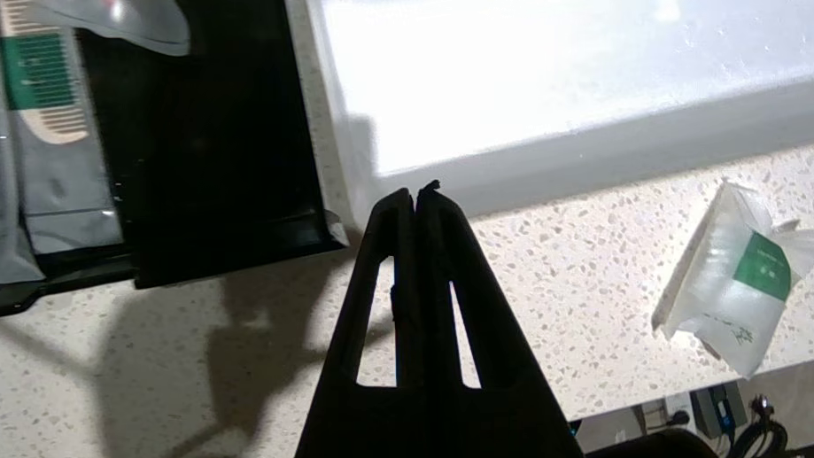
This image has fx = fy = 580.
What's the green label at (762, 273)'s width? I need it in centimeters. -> approx. 3 centimeters
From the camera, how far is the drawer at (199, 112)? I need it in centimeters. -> approx. 24 centimeters
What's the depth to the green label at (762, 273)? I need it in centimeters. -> approx. 28 centimeters
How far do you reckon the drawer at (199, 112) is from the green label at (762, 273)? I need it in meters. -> approx. 0.28 meters
